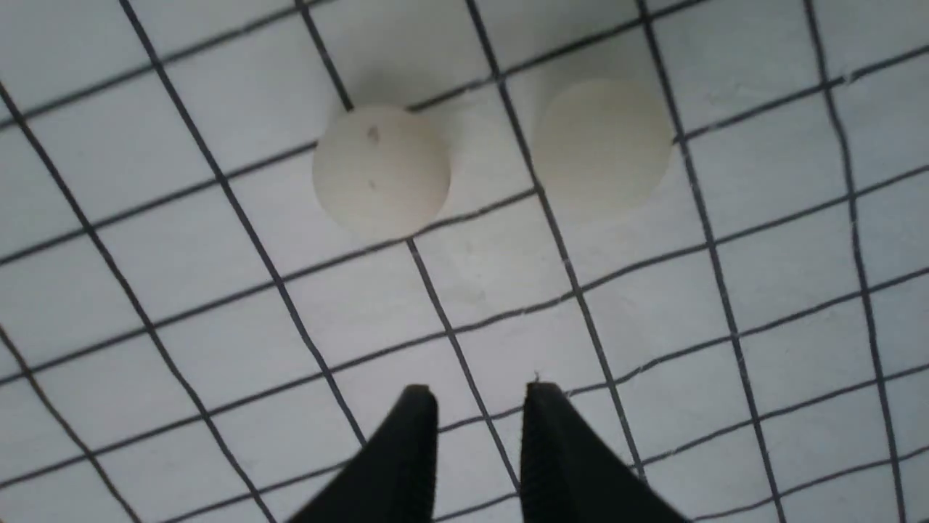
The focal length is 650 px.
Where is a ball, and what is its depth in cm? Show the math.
Location: (382, 169)
Edge pixels: (313, 172), (450, 172)
Apparent size = 450 − 313 = 137 px
Real size ≈ 4.1 cm
Depth = focal length × real size ÷ apparent size = 650 × 4.1 ÷ 137 = 19.5 cm
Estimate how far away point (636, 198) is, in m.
0.19
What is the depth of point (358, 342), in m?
0.23
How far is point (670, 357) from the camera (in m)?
0.24
